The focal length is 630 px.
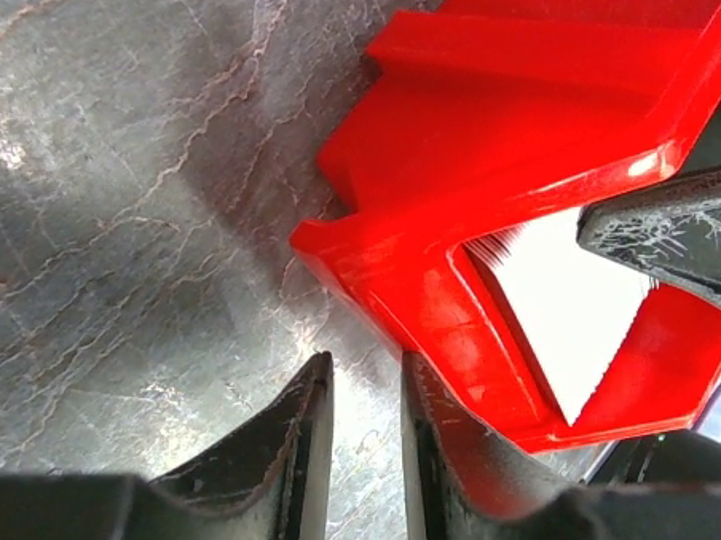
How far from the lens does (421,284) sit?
12.3cm

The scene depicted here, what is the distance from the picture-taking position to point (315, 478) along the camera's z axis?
0.289ft

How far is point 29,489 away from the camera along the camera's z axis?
0.033 metres

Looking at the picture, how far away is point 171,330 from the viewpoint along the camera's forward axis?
13.6 cm

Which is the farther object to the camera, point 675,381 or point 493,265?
point 675,381

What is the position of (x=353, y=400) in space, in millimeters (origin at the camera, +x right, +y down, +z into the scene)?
(-2, 40, 190)

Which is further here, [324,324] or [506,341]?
[324,324]

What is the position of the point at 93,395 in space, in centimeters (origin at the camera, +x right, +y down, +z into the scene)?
(-5.4, 2.6, 12.7)

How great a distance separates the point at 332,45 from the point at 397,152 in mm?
32

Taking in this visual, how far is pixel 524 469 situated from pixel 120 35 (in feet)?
0.316

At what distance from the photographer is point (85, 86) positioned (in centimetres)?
10.8

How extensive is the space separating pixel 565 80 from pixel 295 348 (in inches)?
3.67

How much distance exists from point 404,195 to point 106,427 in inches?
3.10

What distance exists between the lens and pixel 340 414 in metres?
0.188

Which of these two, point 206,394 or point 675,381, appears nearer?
point 206,394

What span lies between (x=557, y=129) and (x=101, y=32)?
0.081 metres

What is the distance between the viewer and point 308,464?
8.5cm

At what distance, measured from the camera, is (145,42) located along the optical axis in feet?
0.371

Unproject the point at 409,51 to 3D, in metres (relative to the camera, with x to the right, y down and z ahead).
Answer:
(0.011, -0.049, 0.140)

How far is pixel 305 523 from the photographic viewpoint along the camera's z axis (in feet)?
0.251

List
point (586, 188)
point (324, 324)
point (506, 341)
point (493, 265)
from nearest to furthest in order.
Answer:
point (586, 188) < point (493, 265) < point (506, 341) < point (324, 324)

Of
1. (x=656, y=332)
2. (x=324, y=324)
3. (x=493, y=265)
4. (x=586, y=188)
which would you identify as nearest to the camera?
(x=586, y=188)

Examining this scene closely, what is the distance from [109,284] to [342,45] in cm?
7.4
